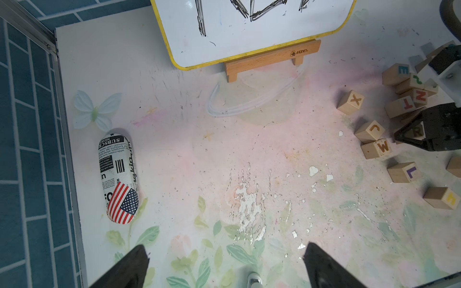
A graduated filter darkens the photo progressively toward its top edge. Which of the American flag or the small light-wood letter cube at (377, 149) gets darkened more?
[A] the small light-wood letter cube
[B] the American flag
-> A
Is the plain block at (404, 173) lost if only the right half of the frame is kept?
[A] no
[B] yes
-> A
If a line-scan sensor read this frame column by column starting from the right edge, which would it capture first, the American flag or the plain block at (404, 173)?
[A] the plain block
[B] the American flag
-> A
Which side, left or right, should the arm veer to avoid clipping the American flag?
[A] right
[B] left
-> A
